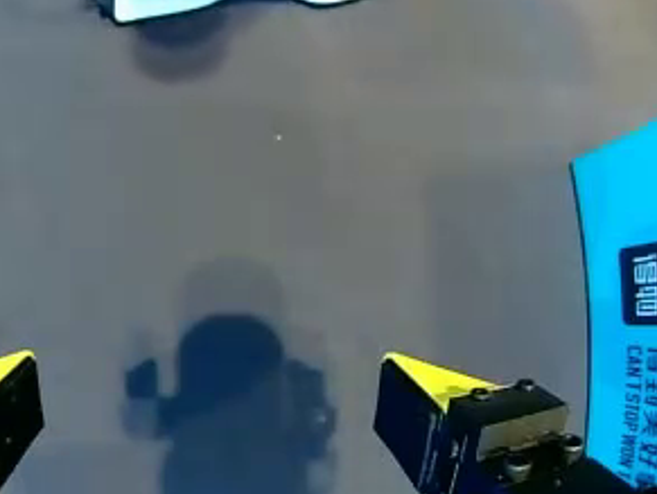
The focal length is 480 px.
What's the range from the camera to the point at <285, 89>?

I'd estimate 32.0 cm.

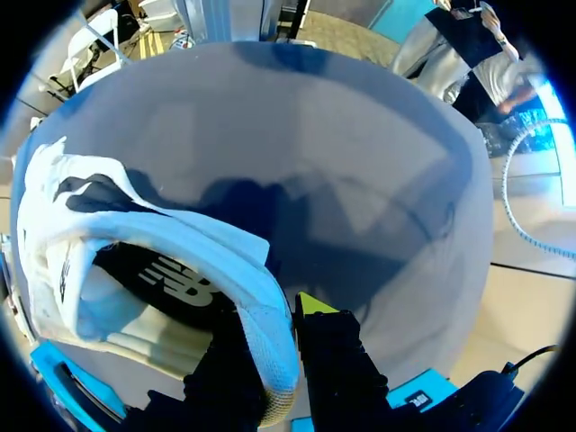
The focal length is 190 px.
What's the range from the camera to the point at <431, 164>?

I'd estimate 23.6 cm.

